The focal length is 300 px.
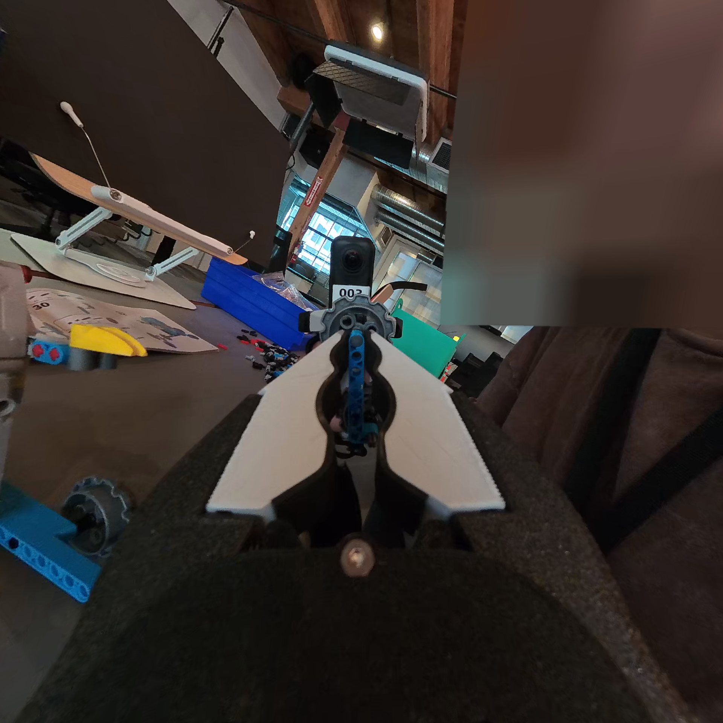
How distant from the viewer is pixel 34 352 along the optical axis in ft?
0.36

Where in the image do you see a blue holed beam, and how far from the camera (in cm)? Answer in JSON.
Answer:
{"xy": [355, 375], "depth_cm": 13.2}

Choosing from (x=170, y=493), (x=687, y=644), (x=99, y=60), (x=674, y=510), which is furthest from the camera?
(x=99, y=60)

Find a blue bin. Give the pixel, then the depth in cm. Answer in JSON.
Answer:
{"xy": [254, 301], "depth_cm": 68.8}

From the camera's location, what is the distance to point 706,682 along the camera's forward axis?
124 millimetres

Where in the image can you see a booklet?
(117, 324)

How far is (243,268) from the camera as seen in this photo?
81.4 centimetres

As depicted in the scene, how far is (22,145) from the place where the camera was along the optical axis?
0.32m

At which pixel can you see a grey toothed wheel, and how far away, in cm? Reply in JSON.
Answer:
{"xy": [358, 321], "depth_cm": 15.1}

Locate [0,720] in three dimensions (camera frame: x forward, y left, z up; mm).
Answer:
(98, 117, -116)

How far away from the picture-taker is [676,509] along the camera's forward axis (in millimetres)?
153

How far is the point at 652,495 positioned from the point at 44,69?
0.65m

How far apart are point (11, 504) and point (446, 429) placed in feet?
0.64

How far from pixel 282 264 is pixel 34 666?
2118 millimetres

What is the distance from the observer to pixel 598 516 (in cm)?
19.4

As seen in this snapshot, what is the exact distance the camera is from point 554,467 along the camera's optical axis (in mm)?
249

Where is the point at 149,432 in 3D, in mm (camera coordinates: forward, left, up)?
(245, 171, -57)

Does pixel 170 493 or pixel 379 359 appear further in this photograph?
pixel 379 359

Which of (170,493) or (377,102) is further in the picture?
(377,102)

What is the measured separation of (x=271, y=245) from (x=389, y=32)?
399.5 centimetres

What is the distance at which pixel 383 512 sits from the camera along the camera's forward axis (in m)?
0.28
